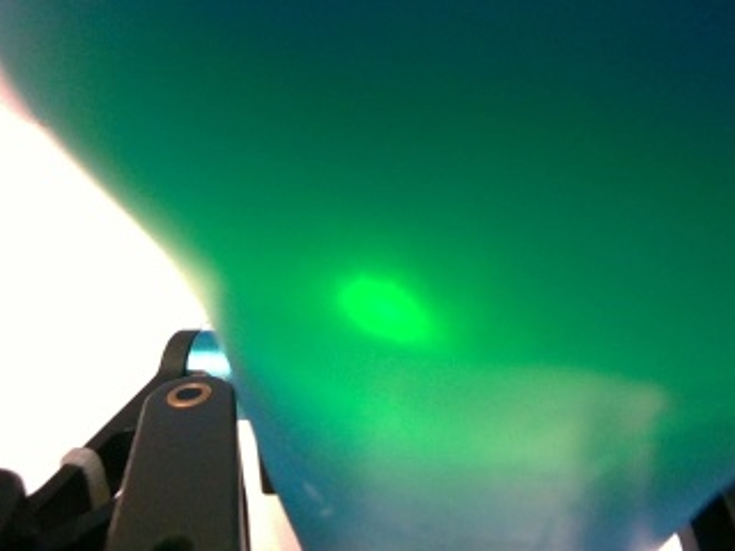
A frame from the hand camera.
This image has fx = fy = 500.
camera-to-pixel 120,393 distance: 17.5 centimeters
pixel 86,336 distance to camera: 19.1 centimeters
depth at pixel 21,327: 19.4 centimeters
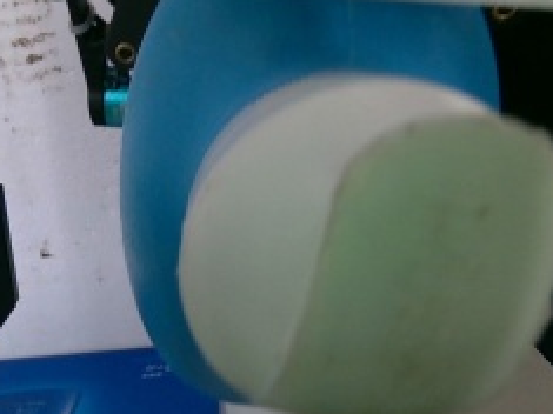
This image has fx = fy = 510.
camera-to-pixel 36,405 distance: 31.1 centimeters
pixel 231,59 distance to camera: 6.9 centimeters
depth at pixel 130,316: 36.5 centimeters
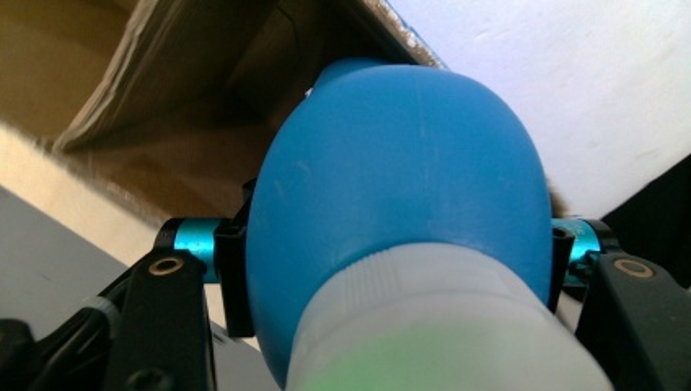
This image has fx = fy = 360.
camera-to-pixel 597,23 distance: 23.4 centimeters
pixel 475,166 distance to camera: 8.1 centimeters
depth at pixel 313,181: 8.1 centimeters
